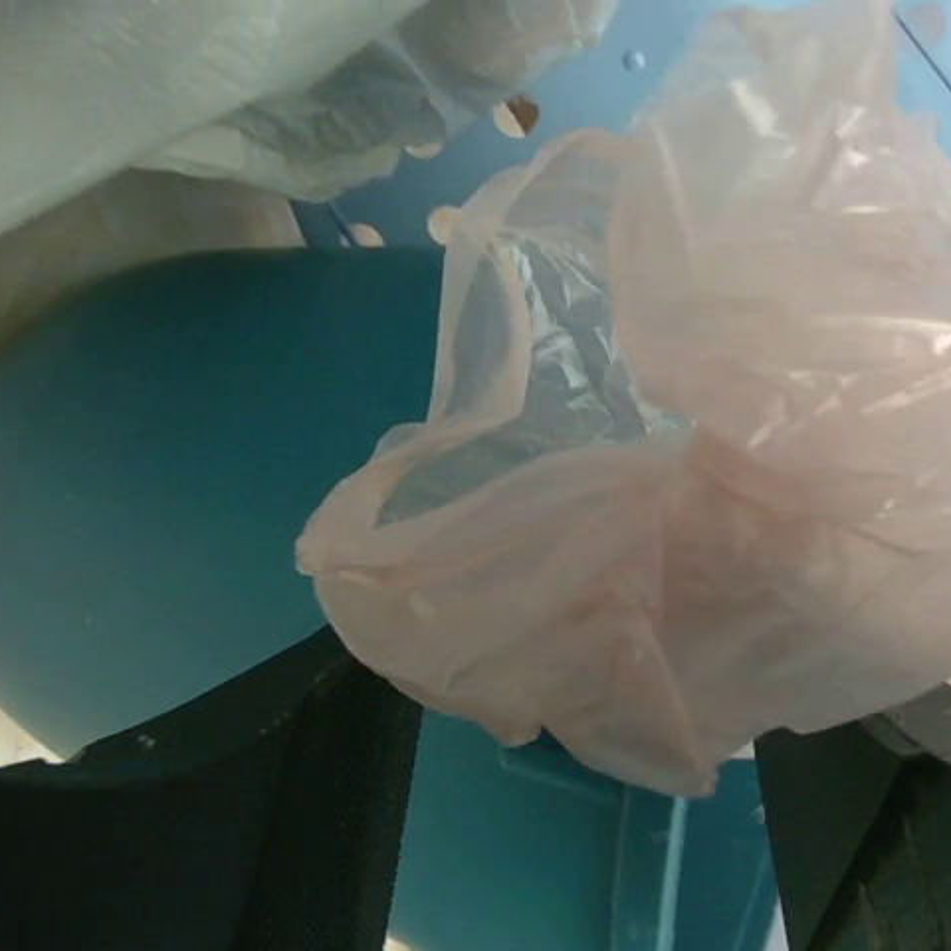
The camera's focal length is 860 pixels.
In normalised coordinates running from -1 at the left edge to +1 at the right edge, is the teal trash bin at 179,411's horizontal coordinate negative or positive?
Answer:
negative
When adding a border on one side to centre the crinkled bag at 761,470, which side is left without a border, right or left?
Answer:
left
